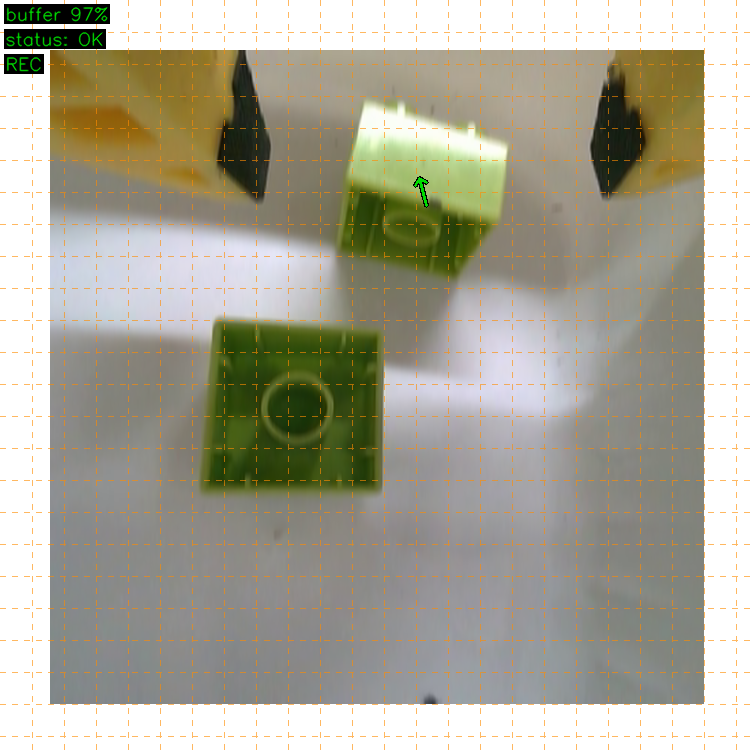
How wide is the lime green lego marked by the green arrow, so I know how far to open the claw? 3.1 centimeters
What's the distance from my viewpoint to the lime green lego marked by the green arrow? 10.4 centimeters
